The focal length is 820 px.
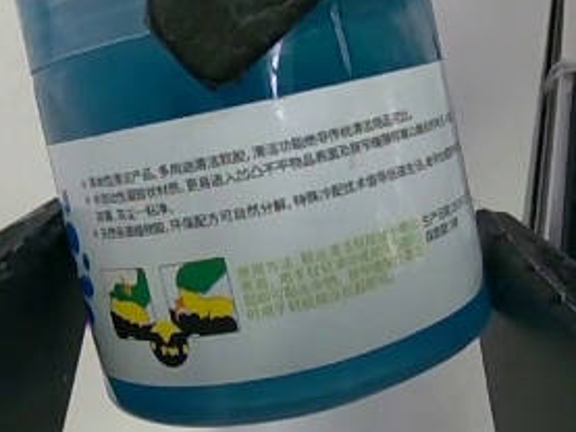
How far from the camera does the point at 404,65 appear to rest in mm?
110

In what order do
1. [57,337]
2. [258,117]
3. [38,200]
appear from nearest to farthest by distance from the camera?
[258,117] < [57,337] < [38,200]

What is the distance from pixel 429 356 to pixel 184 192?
4.0 centimetres

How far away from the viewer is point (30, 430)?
4.73 inches

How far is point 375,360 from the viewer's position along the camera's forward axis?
109mm

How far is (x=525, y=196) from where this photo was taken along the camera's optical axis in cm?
47.0

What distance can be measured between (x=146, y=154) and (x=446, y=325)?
4.7cm

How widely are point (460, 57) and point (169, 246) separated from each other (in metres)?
0.453

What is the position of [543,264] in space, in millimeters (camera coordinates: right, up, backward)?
(36, -7, -114)

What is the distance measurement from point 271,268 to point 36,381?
0.041 m

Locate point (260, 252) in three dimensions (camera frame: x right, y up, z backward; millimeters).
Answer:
(-3, -4, -106)

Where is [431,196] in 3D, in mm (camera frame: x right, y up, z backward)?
(20, 3, -113)

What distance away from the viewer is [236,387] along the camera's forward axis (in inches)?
4.31

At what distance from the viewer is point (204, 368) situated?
4.34 inches

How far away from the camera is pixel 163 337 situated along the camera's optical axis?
112 millimetres

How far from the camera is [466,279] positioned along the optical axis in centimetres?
11.9

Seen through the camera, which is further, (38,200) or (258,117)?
(38,200)

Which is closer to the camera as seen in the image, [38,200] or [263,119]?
[263,119]

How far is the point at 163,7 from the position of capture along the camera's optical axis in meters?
0.093

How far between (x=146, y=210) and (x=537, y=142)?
17.02 inches

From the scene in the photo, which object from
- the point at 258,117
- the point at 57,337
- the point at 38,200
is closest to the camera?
the point at 258,117

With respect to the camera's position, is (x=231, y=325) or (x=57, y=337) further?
(x=57, y=337)
